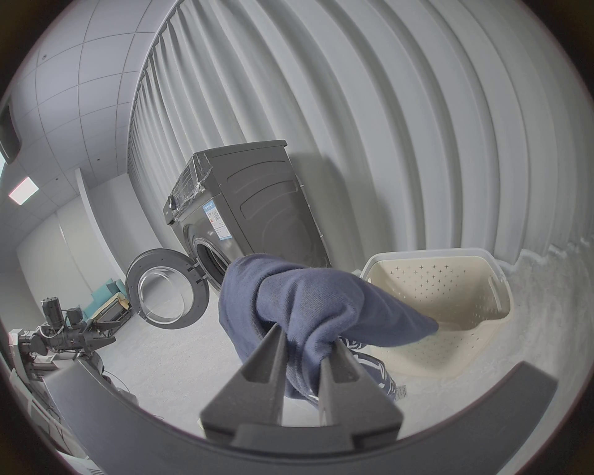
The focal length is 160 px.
**Question:** What's the extra depth of the surface at (311, 180) beyond the surface at (237, 190)?
A. 16.7 cm B. 7.8 cm C. 35.5 cm
**Answer:** C

**Question:** am i right that the surface at (277, 114) is further from camera than the surface at (201, 137)
A. No B. Yes
**Answer:** A

**Question:** The surface at (217, 166): more than 50 cm from the lens or not?
A. Yes B. No
**Answer:** B

**Question:** Need depth of the surface at (414, 197) from the camera.
A. 41.0 cm B. 59.2 cm
**Answer:** B

